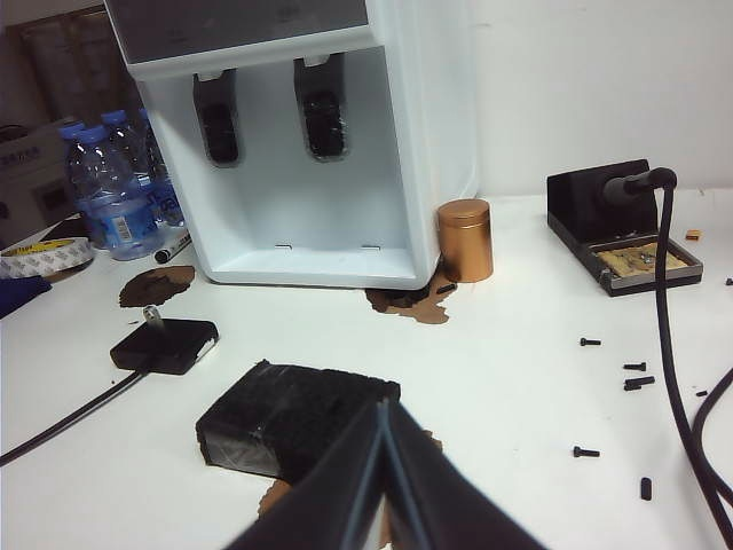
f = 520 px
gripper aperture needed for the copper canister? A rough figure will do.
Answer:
4 cm
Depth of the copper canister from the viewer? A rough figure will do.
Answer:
45 cm
